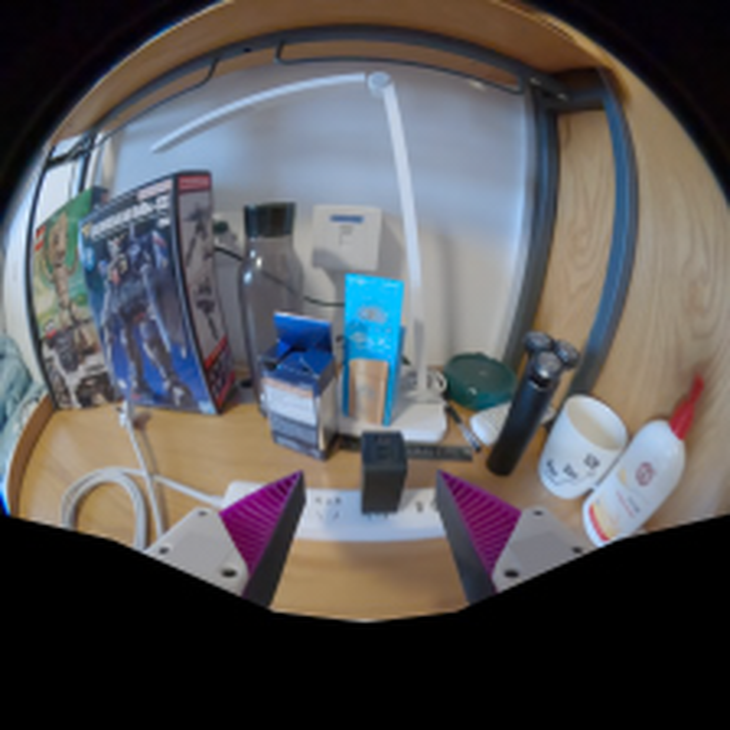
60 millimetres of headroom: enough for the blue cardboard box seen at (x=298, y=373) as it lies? No
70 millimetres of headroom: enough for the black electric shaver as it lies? No
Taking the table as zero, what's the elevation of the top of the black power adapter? Its top is 98 millimetres up.
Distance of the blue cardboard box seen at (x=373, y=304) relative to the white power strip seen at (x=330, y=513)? It comes to 185 millimetres.
